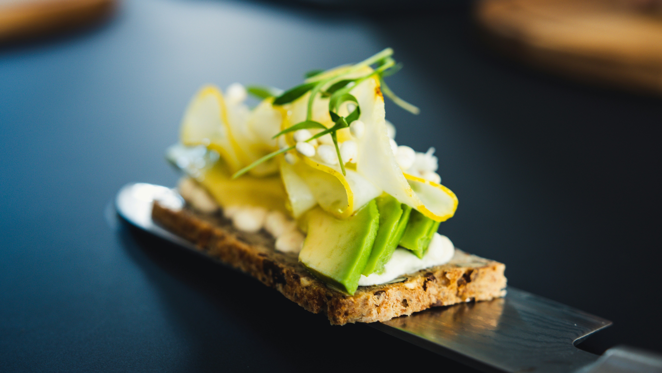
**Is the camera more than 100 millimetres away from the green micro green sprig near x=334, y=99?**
yep

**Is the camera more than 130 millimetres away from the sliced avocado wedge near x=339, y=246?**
yep

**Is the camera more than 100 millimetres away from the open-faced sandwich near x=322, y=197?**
yep

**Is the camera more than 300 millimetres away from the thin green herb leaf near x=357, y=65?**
nope

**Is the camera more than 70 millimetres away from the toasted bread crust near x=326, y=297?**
yep

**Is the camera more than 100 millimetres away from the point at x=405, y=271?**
yep

